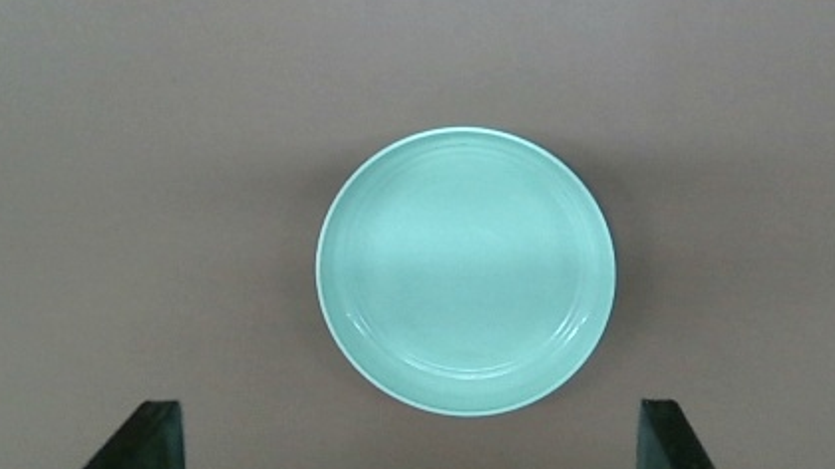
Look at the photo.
To grasp the green plate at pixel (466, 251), the jaws have to slide right.
Ignoring sideways offset, the green plate is ahead of the fingertips along the gripper's axis by thirty-five centimetres.
